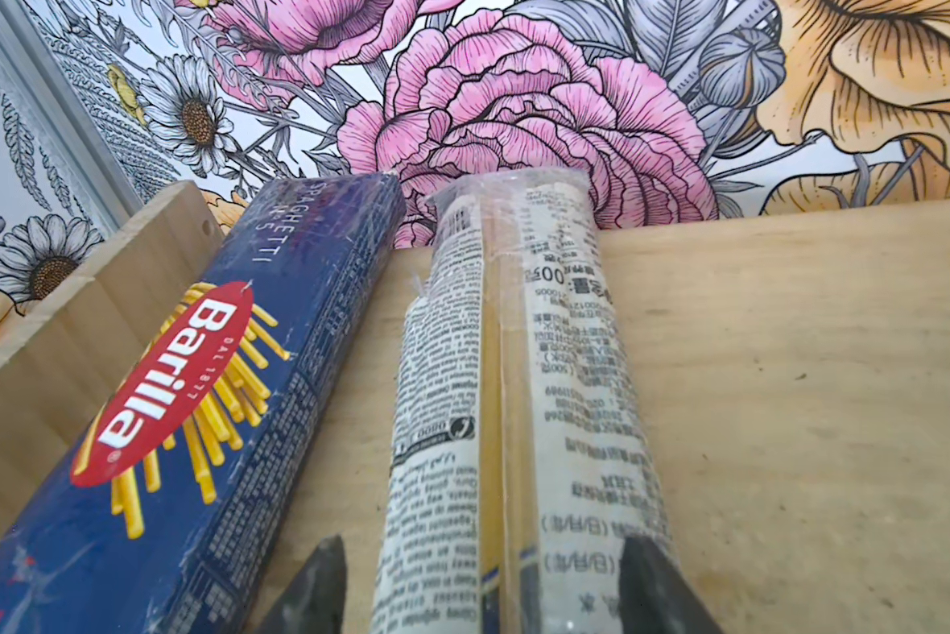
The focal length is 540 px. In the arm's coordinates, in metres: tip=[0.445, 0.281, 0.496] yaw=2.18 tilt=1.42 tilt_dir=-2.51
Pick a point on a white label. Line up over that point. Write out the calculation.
White label: pixel (426, 619)
Where the gripper would land: (498, 631)
Error right in the image ≈ -0.015 m
Error up in the image ≈ 0.003 m
Image right, in the arm's axes = (cos(yaw), sin(yaw)) = (cos(2.18), sin(2.18)) = (-0.572, 0.820)
Image up, in the arm's axes = (-sin(yaw), cos(yaw)) = (-0.820, -0.572)
Move = error right × image right + error up × image up = -0.015 × (-0.572, 0.820) + 0.003 × (-0.820, -0.572) = (0.006, -0.014) m
New position = tip + move = (0.445, 0.281) + (0.006, -0.014) = (0.451, 0.267) m
Length of the move = √(0.006² + (-0.014)²) = 0.015 m
Lined up already (within 0.02 m)? 0.015 < 0.02, so yes
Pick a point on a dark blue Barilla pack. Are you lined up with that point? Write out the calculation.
Dark blue Barilla pack: pixel (98, 613)
Where the gripper would land: (498, 631)
Error right in the image ≈ -0.088 m
Error up in the image ≈ 0.008 m
Image right, in the arm's axes = (cos(yaw), sin(yaw)) = (cos(2.18), sin(2.18)) = (-0.572, 0.820)
Image up, in the arm's axes = (-sin(yaw), cos(yaw)) = (-0.820, -0.572)
Move = error right × image right + error up × image up = -0.088 × (-0.572, 0.820) + 0.008 × (-0.820, -0.572) = (0.044, -0.077) m
New position = tip + move = (0.445, 0.281) + (0.044, -0.077) = (0.489, 0.204) m
Length of the move = √(0.044² + (-0.077)²) = 0.089 m
Lined up (within 0.02 m)? 0.089 ≥ 0.02, so no
